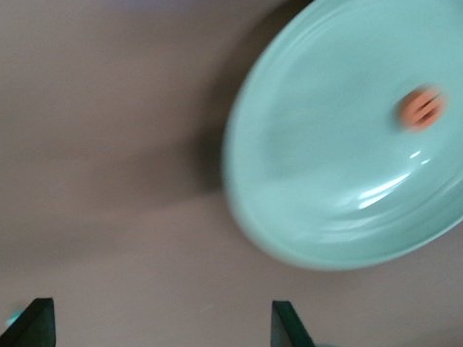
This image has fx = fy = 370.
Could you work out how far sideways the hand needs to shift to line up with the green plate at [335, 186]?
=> right: 11.3cm
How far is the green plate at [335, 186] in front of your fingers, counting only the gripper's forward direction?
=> 10.2cm
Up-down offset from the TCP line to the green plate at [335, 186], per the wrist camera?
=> up: 3.9cm
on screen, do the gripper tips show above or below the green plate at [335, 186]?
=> below
